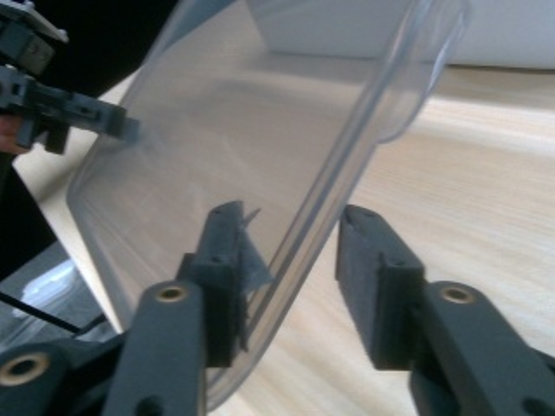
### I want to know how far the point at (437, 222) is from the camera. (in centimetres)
17.3cm

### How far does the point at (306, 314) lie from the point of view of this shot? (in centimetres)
17.0cm

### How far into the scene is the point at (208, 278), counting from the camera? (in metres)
0.075m

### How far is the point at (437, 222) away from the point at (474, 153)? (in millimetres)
46mm

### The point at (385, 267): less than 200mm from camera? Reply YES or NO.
YES

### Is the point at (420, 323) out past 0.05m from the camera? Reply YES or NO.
YES

